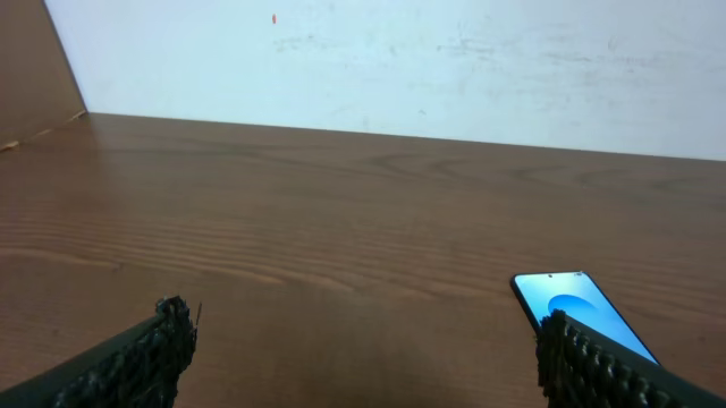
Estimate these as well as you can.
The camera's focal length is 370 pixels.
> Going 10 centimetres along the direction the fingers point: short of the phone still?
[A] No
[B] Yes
[B]
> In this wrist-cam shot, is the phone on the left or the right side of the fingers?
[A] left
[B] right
[B]
